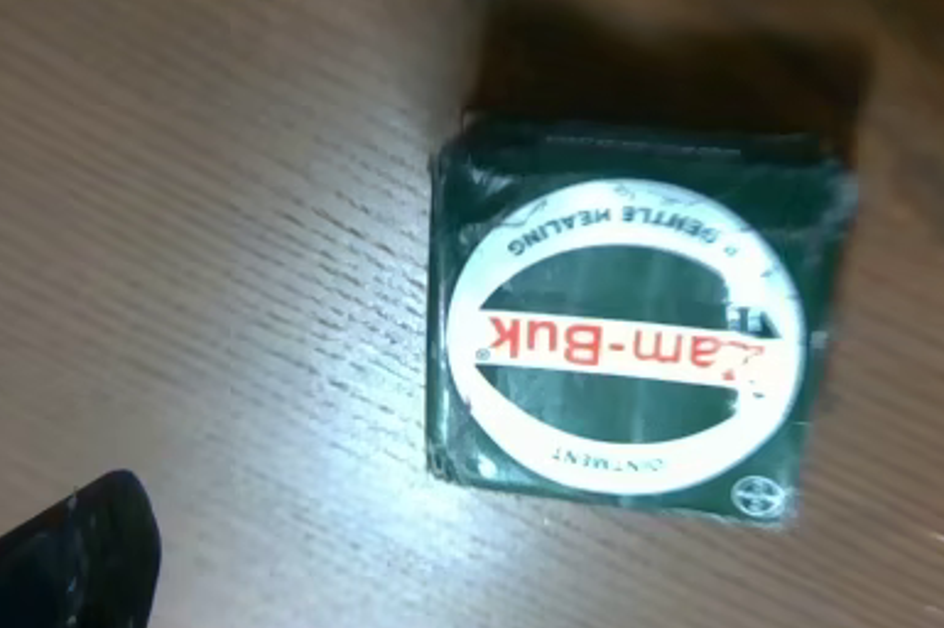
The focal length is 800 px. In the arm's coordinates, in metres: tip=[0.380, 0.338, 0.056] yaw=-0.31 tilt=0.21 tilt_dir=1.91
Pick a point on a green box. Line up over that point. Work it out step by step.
Green box: at (633, 244)
Where the gripper would land: (566, 384)
Error right in the picture: about 0.010 m
Error up in the picture: about 0.024 m
Picture right, in the arm's axes = (cos(yaw), sin(yaw)) = (cos(-0.31), sin(-0.31)) = (0.952, -0.305)
Picture up, in the arm's axes = (-sin(yaw), cos(yaw)) = (0.305, 0.952)
Move = error right * picture right + error up * picture up = 0.010 * (0.952, -0.305) + 0.024 * (0.305, 0.952) = (0.017, 0.020) m
Goal = tip + move = (0.380, 0.338) + (0.017, 0.020) = (0.397, 0.358) m
Length of the move = sqrt(0.017^2 + 0.020^2) = 0.026 m
Lined up already (within 0.02 m)? 0.026 >= 0.02, so no
